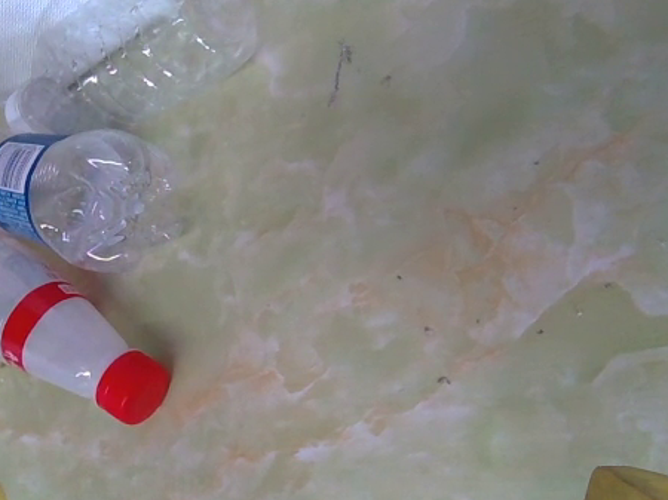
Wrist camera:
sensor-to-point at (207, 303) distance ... 26.2 centimeters
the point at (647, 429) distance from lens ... 18.1 centimeters
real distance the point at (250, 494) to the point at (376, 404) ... 6.9 centimeters
